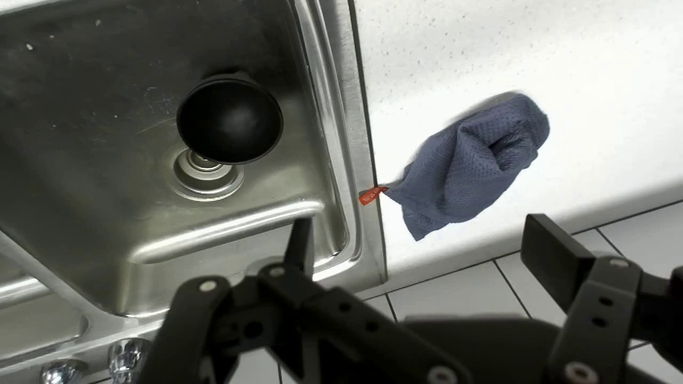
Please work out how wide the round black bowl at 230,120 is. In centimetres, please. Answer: 12 centimetres
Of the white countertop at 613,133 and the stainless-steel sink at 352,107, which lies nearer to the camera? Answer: The stainless-steel sink
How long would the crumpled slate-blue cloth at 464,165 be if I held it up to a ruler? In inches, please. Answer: 8 inches
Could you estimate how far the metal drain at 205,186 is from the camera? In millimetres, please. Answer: 614 millimetres
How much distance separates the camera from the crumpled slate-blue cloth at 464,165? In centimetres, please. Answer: 45 centimetres
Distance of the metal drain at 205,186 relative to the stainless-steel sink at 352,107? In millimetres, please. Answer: 318 millimetres
